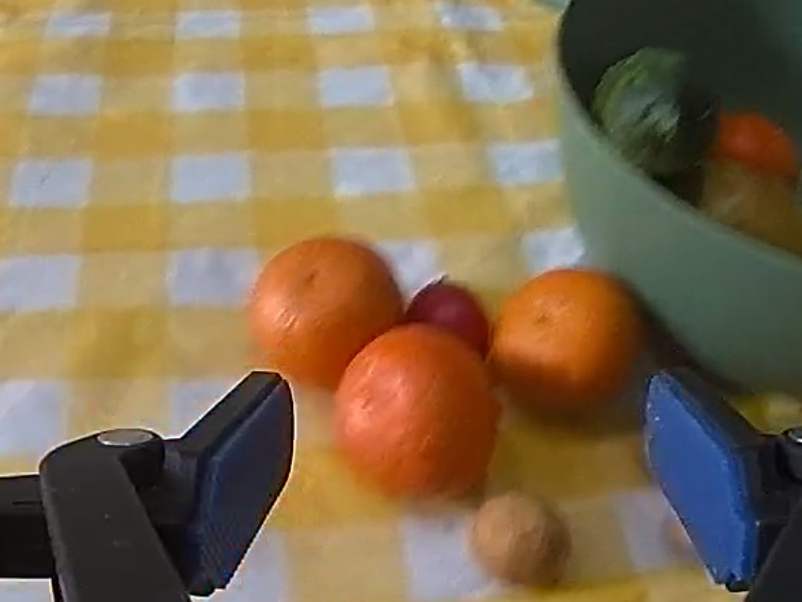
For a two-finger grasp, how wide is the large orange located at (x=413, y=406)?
4.4 cm
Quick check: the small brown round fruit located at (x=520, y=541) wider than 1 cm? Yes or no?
Yes.
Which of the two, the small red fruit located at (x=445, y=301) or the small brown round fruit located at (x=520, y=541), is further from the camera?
Probably the small red fruit.
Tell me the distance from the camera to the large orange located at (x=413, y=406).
The large orange located at (x=413, y=406) sits about 25.7 cm away.
